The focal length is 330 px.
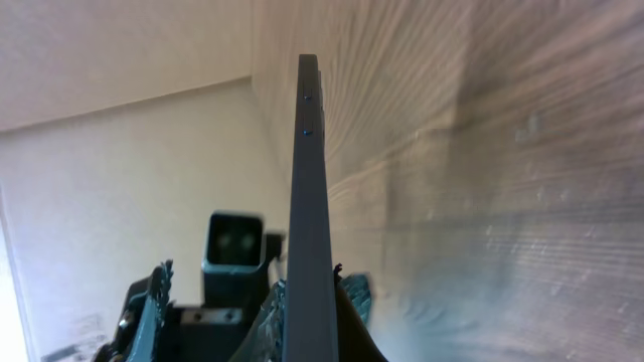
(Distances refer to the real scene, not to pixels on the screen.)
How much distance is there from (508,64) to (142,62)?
698mm

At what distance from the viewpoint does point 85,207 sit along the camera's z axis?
825 mm

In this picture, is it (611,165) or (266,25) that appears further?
(266,25)

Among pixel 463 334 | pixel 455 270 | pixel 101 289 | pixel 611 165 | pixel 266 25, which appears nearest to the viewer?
pixel 611 165

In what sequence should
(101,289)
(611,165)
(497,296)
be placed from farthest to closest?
(101,289) > (497,296) > (611,165)

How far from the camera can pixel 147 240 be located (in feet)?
2.731

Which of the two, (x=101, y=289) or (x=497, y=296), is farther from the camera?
(x=101, y=289)

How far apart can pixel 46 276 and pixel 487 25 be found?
1.011m

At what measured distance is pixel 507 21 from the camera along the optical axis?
0.512ft

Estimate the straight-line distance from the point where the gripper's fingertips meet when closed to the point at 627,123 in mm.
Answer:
136

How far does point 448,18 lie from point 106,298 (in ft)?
3.033

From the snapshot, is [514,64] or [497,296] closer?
[514,64]

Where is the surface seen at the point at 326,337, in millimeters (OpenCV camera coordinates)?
(1, 29, 60)

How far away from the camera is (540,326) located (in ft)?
0.662

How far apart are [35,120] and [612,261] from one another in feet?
3.229

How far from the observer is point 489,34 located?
0.168 meters

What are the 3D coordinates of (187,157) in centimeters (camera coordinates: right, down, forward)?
(-36.0, -6.1, 89.4)

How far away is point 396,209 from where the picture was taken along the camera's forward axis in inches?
13.02

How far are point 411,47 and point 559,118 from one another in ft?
0.369

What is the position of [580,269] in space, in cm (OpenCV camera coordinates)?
(13.3, 4.6, 16.4)

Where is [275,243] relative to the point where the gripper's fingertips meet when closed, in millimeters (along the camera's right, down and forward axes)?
(-34, 15, 157)

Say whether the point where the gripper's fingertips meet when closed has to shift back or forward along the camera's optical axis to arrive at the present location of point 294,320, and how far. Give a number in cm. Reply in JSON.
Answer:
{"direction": "back", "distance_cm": 3.3}

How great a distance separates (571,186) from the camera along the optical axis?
15.4 cm

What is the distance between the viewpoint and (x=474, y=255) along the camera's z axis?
24.0 cm

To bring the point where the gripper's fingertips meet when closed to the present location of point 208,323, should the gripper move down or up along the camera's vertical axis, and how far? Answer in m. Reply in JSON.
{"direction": "down", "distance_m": 0.058}

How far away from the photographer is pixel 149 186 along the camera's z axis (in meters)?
0.861

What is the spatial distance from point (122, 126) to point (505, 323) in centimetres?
96.1
